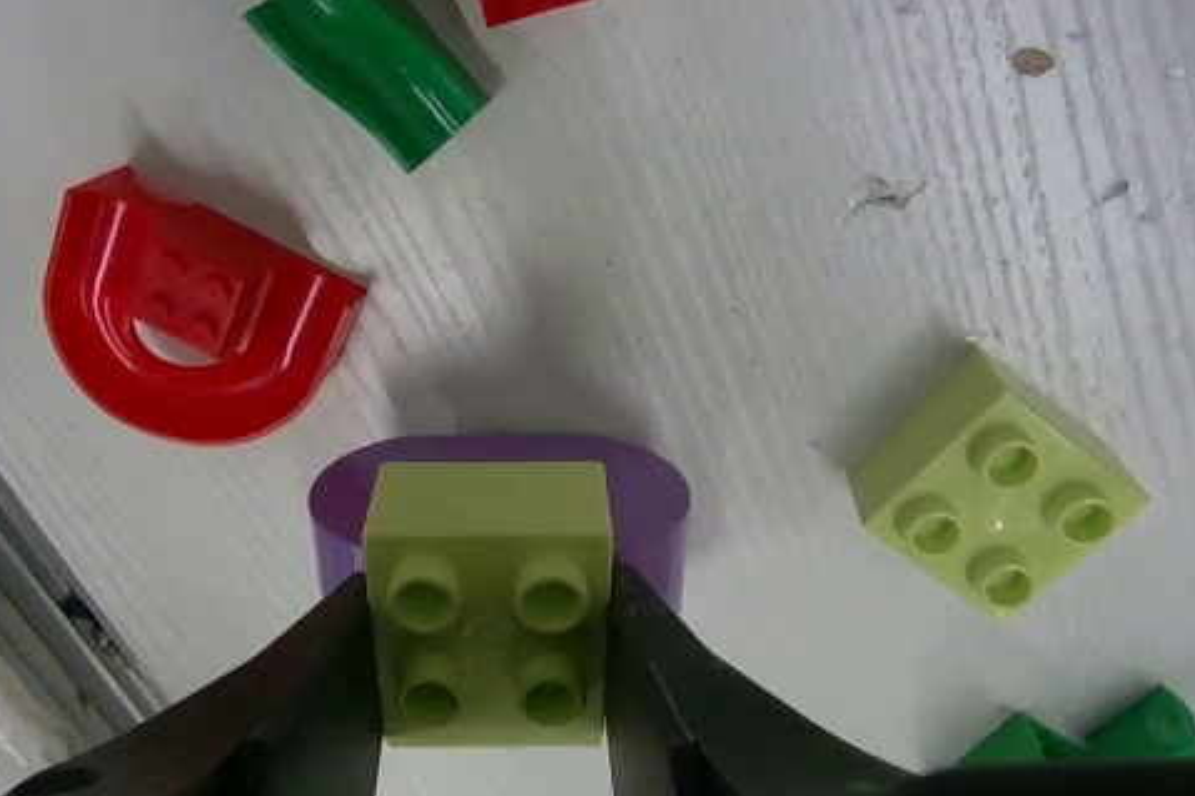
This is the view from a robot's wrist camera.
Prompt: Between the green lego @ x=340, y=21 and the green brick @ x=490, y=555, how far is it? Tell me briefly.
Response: Best guess: 8.1 cm.

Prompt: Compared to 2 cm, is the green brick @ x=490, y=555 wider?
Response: Yes.

